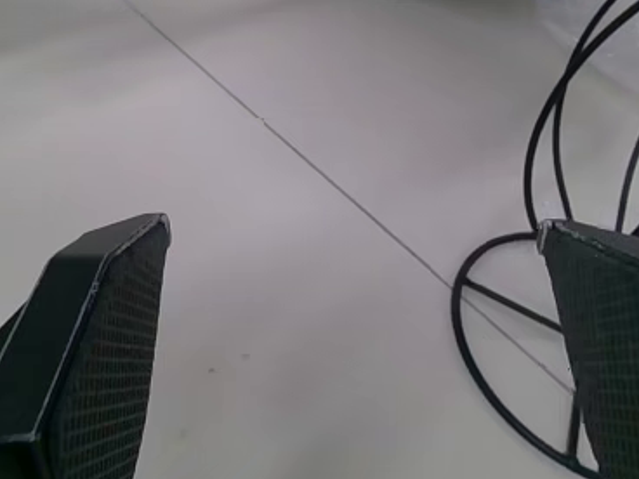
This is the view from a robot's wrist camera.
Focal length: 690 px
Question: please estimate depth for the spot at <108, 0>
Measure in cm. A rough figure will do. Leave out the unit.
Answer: 38

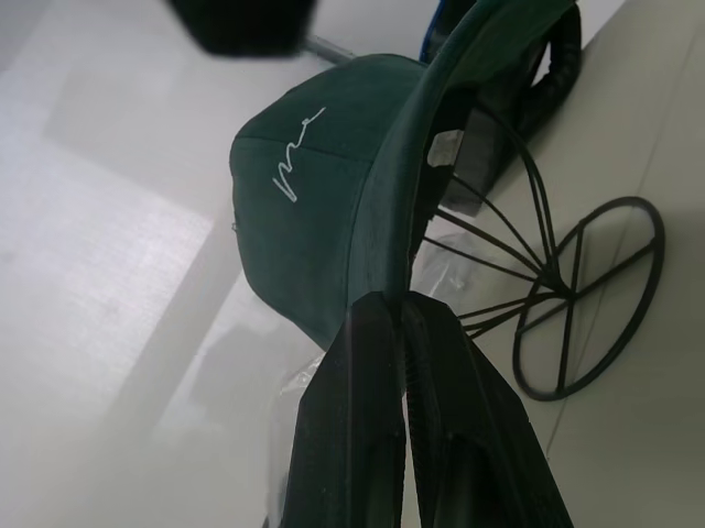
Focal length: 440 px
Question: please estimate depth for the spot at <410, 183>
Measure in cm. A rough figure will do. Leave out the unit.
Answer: 10

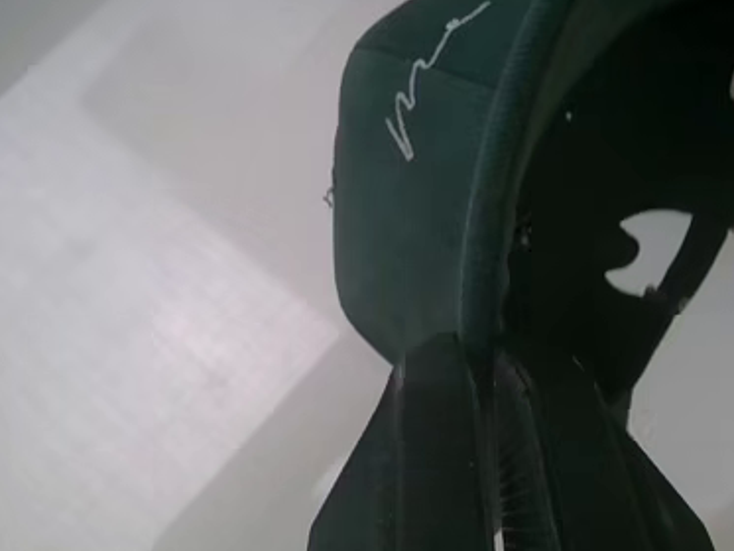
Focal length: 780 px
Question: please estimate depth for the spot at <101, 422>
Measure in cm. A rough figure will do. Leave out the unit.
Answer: 70

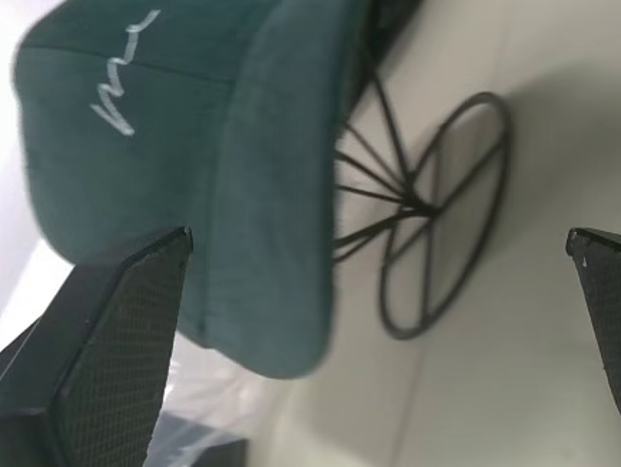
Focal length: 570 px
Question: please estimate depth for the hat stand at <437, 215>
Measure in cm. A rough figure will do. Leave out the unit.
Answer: 33

